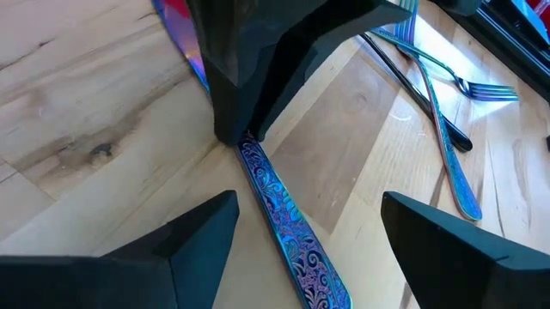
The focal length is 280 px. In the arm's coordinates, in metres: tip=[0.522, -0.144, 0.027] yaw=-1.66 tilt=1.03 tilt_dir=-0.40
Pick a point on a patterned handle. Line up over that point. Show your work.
Patterned handle: pixel (284, 214)
Where the gripper would land: (289, 214)
Gap right in the picture ≈ -0.003 m
Gap up in the picture ≈ 0.000 m
Picture right, in the arm's axes = (cos(yaw), sin(yaw)) = (cos(-1.66), sin(-1.66)) = (-0.089, -0.996)
Picture up, in the arm's axes = (-sin(yaw), cos(yaw)) = (0.996, -0.089)
Move = gap right × picture right + gap up × picture up = -0.003 × (-0.089, -0.996) + 0.000 × (0.996, -0.089) = (0.000, 0.003) m
Target = tip + move = (0.522, -0.144) + (0.000, 0.003) = (0.522, -0.141) m
Distance to move = √(0.000² + 0.003²) = 0.003 m
Lined up to begin with (within 0.02 m)? 0.003 < 0.02, so yes
